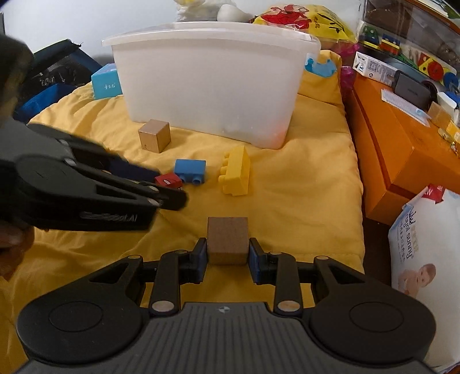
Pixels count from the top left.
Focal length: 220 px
A time-of-flight sensor at the camera times light round trips. Which gives the shorter round trip: the red block near (170, 179) or the brown cube near (227, 240)?
the brown cube
First claim: the red block near (170, 179) is nearer the camera than the brown cube near (227, 240). Second claim: the brown cube near (227, 240) is nearer the camera than the red block near (170, 179). Which is true, the first claim or the second claim?
the second claim
